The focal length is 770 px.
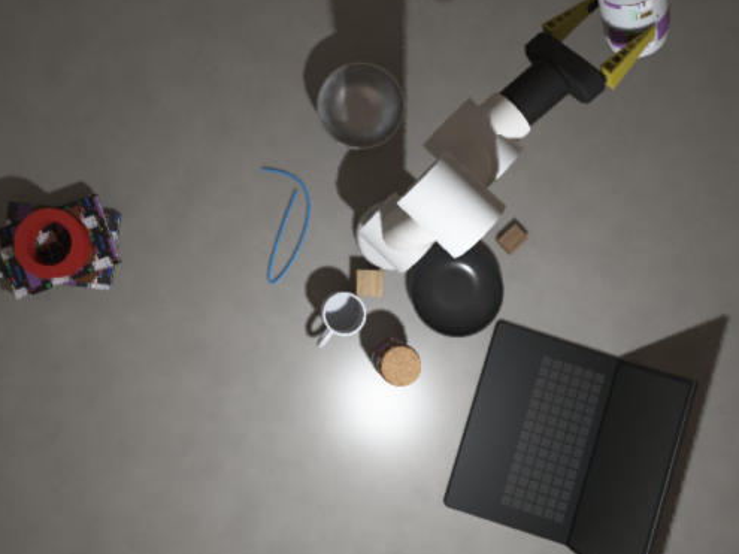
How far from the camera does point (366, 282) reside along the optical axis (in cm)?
132.2

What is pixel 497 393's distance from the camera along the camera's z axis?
1383mm

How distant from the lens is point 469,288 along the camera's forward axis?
138.4 centimetres

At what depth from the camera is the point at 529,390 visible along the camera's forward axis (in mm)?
1389

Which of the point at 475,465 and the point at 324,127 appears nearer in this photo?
the point at 324,127

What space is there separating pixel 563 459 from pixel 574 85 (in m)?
0.683

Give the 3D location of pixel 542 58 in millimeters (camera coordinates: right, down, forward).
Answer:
(229, -290, 1026)

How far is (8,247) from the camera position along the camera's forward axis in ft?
4.143

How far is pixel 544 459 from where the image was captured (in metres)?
1.393

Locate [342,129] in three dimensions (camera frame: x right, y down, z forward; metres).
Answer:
(-0.047, -0.263, 1.353)

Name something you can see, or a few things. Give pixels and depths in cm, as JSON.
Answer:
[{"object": "mug", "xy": [341, 315], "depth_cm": 135.9}, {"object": "bowl", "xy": [360, 105], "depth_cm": 135.9}]

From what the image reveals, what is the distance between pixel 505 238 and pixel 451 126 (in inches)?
16.44

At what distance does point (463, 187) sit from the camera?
0.928 m

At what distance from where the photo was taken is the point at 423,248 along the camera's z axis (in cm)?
122.8

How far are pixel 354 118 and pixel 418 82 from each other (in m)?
0.134

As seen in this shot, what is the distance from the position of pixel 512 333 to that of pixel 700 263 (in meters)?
0.362
